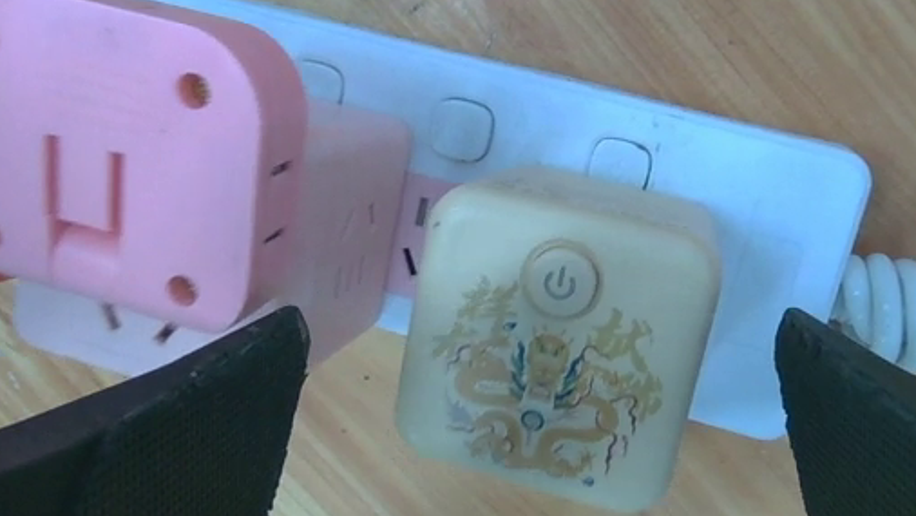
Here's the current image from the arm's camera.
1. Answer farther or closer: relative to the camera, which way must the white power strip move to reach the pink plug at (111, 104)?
Closer
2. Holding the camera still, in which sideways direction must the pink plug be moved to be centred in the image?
Right
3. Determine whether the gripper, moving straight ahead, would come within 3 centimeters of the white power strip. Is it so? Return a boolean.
True
